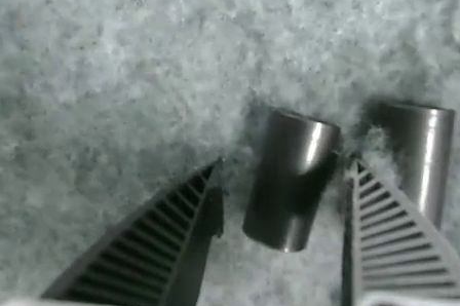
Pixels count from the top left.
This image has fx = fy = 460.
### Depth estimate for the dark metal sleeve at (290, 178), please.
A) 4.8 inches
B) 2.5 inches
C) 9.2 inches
A

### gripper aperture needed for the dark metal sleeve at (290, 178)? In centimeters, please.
1.9 centimeters.

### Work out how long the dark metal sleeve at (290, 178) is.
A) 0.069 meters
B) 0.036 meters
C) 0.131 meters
B

